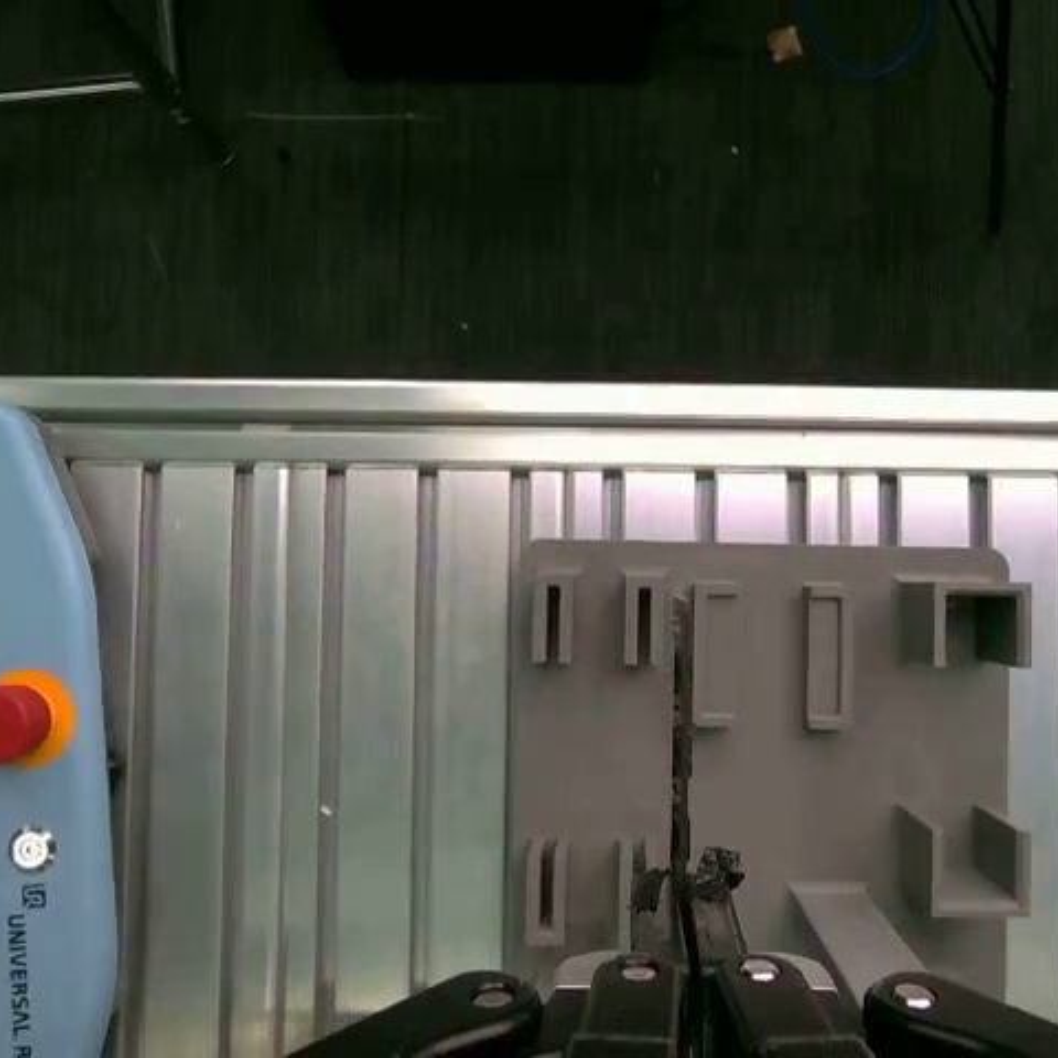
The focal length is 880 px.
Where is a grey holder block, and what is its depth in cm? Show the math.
Position in the image: (986, 887)
Endpoints: (900, 862), (1030, 862)
Size in the image = 1030 − 900 = 130 px
True size ≈ 4.8 cm
Depth = focal length × true size ÷ size in the image = 880 × 4.8 ÷ 130 = 32.5 cm
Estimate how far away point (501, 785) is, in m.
0.366
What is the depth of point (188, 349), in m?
1.180
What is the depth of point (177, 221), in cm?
119.1
